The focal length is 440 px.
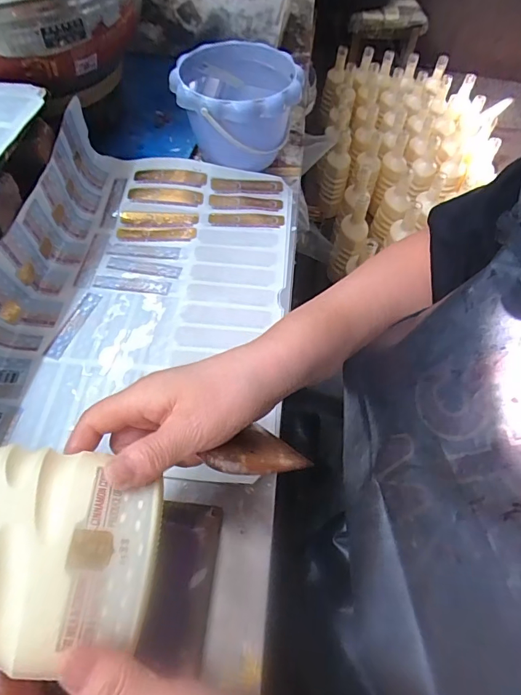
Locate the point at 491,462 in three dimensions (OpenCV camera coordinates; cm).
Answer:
(10.2, 5.0, 19.4)

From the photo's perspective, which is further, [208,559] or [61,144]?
[61,144]

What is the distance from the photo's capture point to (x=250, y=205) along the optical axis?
21.32 inches

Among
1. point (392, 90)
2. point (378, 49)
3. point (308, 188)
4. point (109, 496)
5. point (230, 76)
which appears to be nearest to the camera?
point (109, 496)

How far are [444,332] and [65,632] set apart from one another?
0.780ft

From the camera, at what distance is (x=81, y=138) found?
509mm

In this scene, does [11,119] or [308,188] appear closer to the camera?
[11,119]

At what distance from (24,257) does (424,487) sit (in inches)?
16.07

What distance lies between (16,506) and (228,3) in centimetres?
71.0

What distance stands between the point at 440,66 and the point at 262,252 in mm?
1379

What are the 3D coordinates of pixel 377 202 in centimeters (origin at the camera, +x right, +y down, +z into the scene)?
(36.2, -44.9, 132.6)

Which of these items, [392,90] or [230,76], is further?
[392,90]

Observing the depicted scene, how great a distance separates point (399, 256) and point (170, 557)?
0.277 meters

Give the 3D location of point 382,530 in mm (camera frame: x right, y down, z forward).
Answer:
(64, 95, 231)

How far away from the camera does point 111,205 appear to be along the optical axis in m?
0.529

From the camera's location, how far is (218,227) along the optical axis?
0.521 metres

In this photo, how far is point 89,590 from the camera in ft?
0.711

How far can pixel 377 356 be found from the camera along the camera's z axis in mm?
288

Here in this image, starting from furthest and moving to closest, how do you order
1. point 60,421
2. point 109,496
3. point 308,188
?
point 308,188 > point 60,421 > point 109,496

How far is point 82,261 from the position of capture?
486mm

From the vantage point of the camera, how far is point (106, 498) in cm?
23.8

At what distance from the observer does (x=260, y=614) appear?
32.3cm

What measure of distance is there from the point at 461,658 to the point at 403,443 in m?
0.092
